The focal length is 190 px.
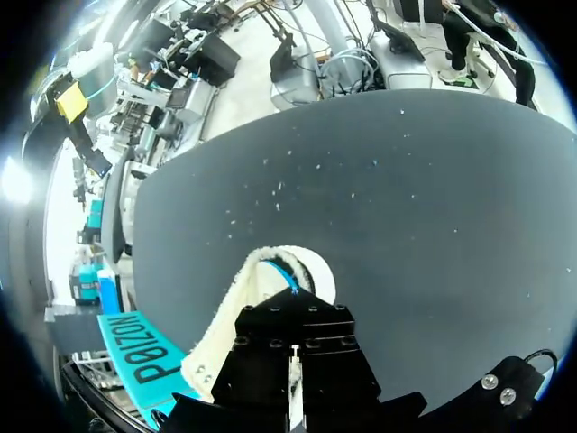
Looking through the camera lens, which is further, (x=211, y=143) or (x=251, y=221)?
(x=211, y=143)

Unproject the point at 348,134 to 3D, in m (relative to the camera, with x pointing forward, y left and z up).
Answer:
(0.166, -0.053, 0.084)

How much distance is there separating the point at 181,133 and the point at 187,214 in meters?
1.942

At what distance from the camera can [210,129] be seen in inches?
59.61

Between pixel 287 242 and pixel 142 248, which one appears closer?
pixel 287 242

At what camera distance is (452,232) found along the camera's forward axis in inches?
4.57

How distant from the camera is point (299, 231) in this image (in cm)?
17.9

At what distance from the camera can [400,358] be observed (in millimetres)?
119

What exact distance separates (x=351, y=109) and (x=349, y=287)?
17.3 cm

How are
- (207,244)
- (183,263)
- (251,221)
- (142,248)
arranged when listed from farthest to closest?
(142,248) > (183,263) > (207,244) > (251,221)

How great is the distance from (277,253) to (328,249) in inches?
2.18

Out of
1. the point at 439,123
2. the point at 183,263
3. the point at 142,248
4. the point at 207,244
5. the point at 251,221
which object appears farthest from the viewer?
the point at 142,248

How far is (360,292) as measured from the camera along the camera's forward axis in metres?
0.147

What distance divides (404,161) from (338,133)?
69mm

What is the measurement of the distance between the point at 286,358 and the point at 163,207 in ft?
1.248

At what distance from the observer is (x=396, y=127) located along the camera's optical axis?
14.4 cm

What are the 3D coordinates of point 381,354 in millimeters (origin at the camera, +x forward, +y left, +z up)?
(129, -79, -120)

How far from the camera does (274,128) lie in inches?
8.18

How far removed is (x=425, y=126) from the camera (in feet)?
0.429

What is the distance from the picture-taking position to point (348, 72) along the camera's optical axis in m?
0.705

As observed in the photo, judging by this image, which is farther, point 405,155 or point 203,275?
point 203,275

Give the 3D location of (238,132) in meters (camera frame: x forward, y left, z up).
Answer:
(0.238, 0.078, 0.125)

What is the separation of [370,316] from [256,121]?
25.7 cm
